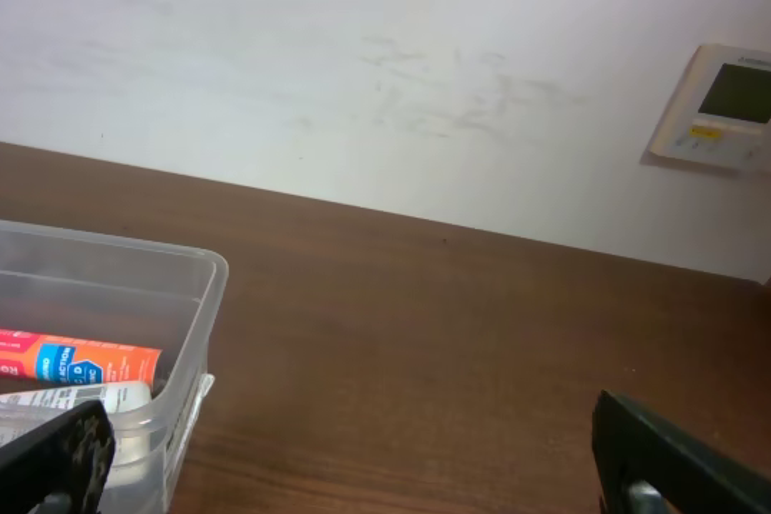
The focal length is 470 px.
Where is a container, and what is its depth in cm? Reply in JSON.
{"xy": [59, 281], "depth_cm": 28.5}
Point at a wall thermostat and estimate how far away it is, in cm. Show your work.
Pixel: (727, 126)
Edges: (717, 165), (738, 48)
Apparent size = sqrt((738 - 717)^2 + (165 - 48)^2) = 119 px
Real size ≈ 12.7 cm
Depth = focal length * real size / apparent size = 470 * 12.7 / 119 = 50.2 cm
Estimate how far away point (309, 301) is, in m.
0.423
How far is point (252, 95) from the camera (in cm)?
56.6
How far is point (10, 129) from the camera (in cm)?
61.9
